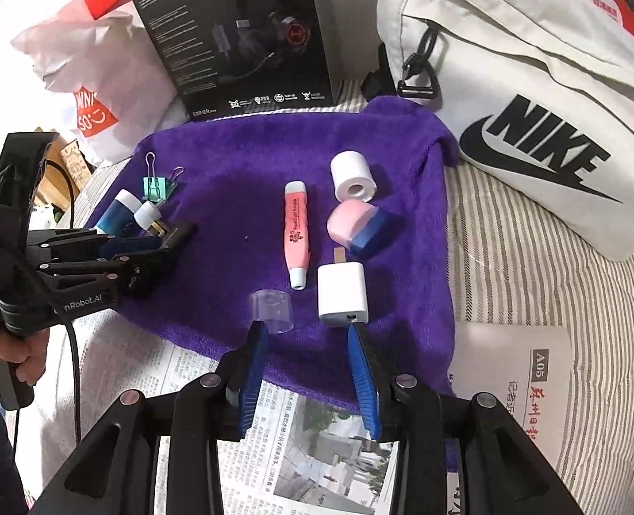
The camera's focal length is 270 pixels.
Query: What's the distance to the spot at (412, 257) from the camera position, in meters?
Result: 0.166 m.
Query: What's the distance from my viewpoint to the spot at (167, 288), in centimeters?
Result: 19.2 cm.
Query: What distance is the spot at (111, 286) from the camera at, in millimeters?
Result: 125 mm.
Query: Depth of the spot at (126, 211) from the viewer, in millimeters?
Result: 221 mm.
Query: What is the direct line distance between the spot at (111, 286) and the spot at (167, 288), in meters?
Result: 0.067 m.
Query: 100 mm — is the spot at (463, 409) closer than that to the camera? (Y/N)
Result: Y.
